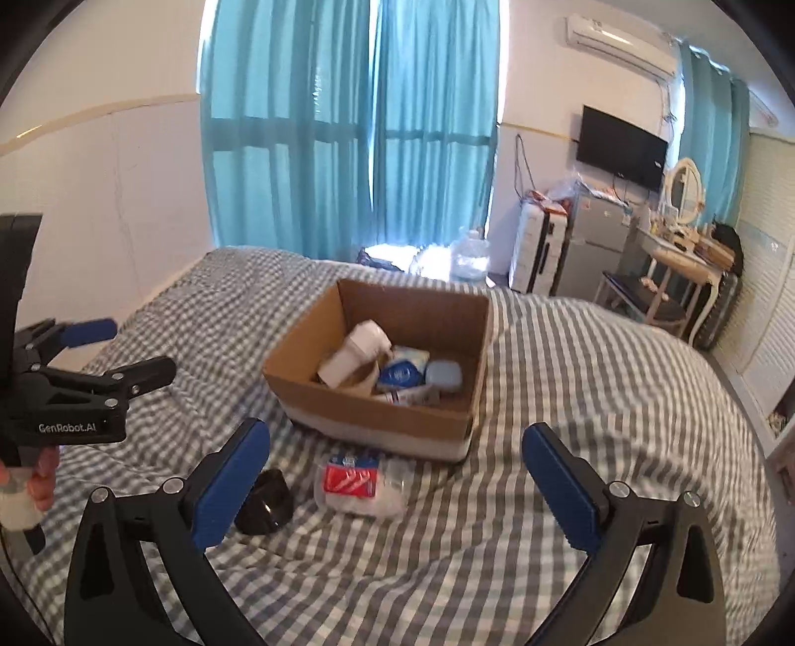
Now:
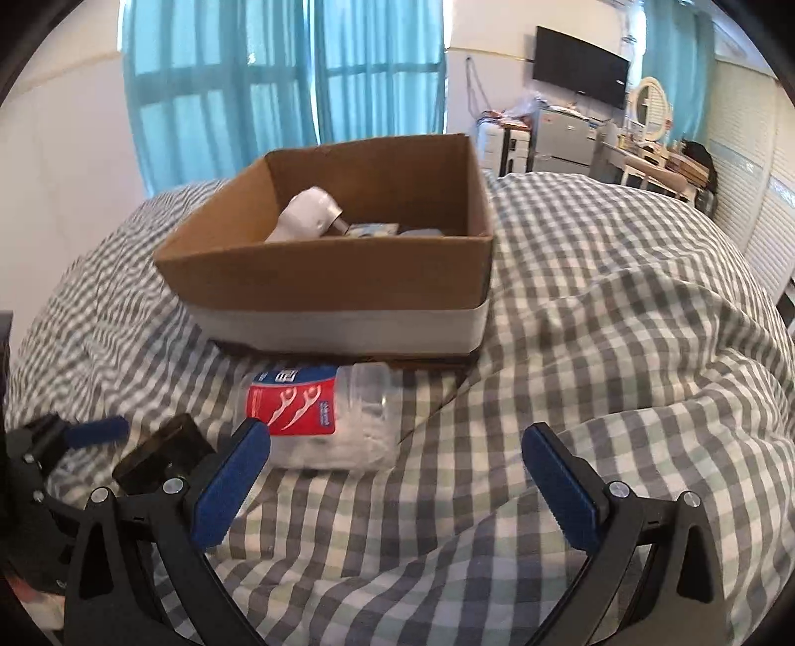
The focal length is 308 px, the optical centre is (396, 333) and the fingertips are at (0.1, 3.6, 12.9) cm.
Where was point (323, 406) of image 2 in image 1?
[370, 483]
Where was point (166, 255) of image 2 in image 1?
[269, 370]
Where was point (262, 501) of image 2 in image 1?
[320, 527]
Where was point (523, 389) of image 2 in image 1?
[483, 490]
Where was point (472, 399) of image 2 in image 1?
[454, 489]
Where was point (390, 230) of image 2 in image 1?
[423, 359]
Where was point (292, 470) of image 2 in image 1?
[341, 512]
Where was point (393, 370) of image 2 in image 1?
[410, 462]
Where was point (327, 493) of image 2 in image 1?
[362, 529]
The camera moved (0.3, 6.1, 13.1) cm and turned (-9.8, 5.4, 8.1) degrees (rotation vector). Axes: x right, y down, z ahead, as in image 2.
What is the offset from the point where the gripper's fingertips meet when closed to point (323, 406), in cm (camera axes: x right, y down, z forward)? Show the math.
Match in image 1: (370, 483)
Lens distortion: small
Corrected for the turn = (370, 483) rotated by (9.8, -5.4, -8.1) degrees = (360, 427)
Shift in x = 360 - 323 = 37 px
Pixels from centre = 360 - 396 = -36 px
Depth = (focal length · move right - pixels from centre · move ahead) / shift = (308 · 0.3 - (-36) · 13.1) / 37 = (92.4 - (-471.6)) / 37 = 564 / 37 = 15.2 cm
Right of the camera ≈ -3.8 cm
Down from the camera ≈ 3.8 cm
Offset = (right, down, depth) - fingertips = (-3.8, 3.8, 15.2) - (0.1, 3.6, 12.9) = (-3.9, 0.2, 2.3) cm
If I closed now, would that point be between the fingertips? no
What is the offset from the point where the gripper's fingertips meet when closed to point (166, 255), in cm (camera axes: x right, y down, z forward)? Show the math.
Match in image 1: (269, 370)
Lens distortion: too large to triangulate
Estimated depth ≈ 17.3 cm
Right of the camera ≈ -16.9 cm
Down from the camera ≈ -5.7 cm
Offset = (right, down, depth) - fingertips = (-16.9, -5.7, 17.3) - (0.1, 3.6, 12.9) = (-17.0, -9.3, 4.4) cm
If I closed now, would that point be between the fingertips? no
